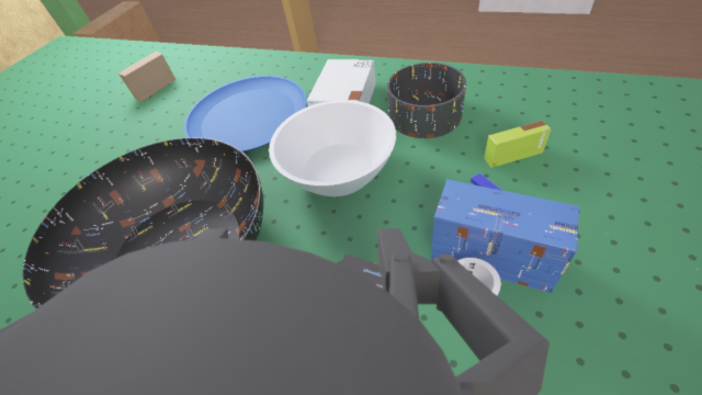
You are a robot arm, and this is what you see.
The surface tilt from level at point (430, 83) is 89 degrees.
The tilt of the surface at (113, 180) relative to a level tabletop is 73 degrees.
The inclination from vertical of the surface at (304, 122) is 23 degrees.
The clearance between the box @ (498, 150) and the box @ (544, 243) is 9.7 centimeters.
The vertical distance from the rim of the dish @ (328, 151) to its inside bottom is 4.7 centimeters.
